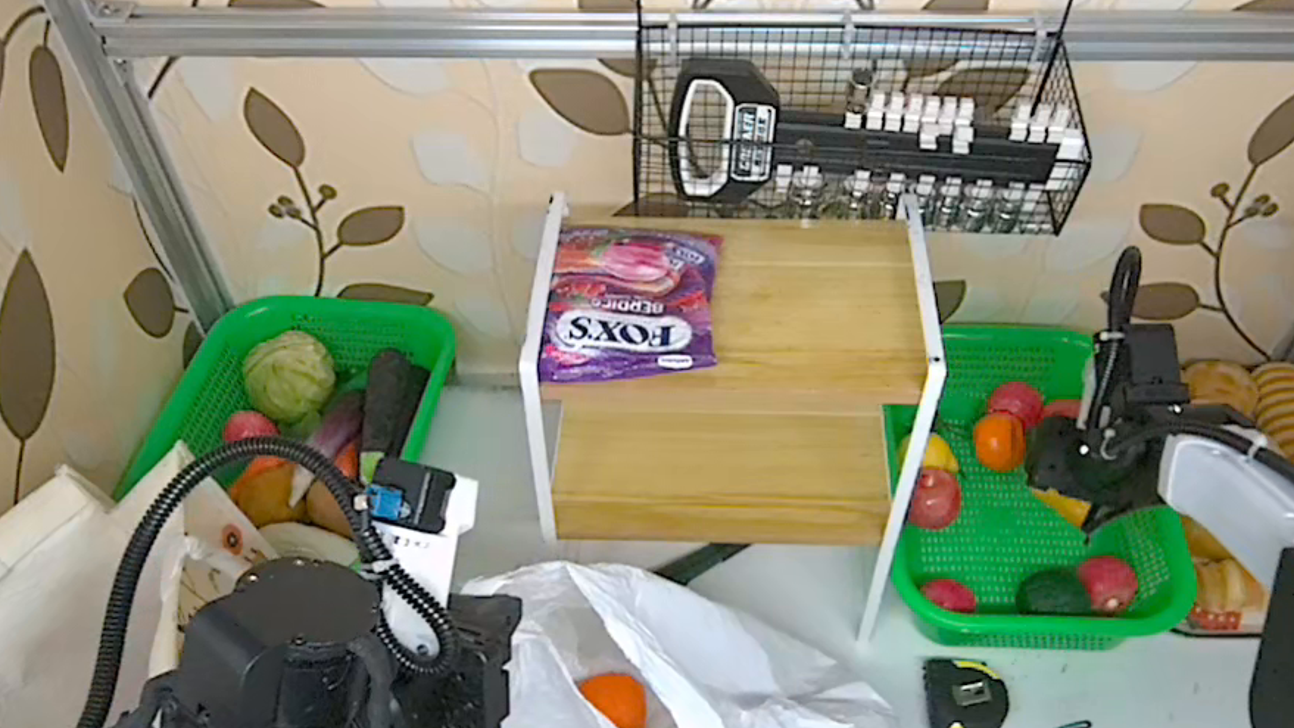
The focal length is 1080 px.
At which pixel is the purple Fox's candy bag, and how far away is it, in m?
(619, 299), 0.788 m
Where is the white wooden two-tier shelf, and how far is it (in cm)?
(680, 380), 76.8 cm
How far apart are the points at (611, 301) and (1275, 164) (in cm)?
69.1
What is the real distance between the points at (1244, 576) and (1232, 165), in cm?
57.2
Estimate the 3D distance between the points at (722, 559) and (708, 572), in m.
0.020
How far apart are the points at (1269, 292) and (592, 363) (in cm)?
80.7
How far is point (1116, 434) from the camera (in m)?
0.792
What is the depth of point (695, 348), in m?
0.765
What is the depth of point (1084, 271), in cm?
114.2
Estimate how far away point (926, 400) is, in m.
0.758
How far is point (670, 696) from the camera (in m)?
0.720
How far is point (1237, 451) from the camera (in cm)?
70.5
